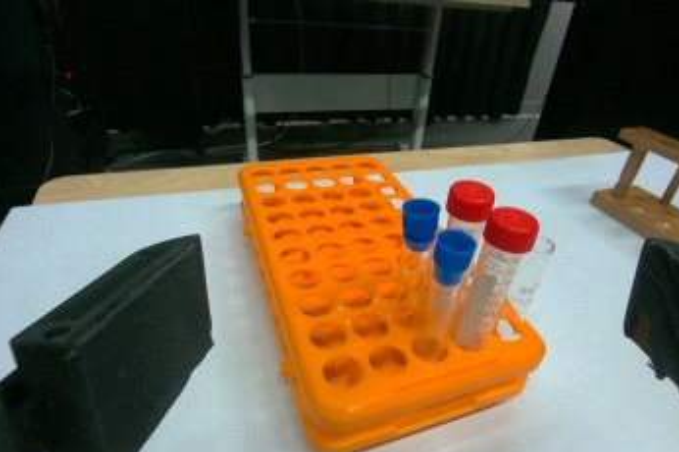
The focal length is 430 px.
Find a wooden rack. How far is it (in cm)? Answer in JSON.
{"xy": [644, 211], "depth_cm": 43.6}
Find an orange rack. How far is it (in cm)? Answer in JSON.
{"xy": [320, 207], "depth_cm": 31.0}
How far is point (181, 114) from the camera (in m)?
1.563
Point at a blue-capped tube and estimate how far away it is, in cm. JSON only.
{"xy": [456, 244], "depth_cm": 18.2}
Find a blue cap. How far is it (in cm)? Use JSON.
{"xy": [420, 211], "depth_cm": 18.8}
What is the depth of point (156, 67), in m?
1.520
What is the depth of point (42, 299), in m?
0.272
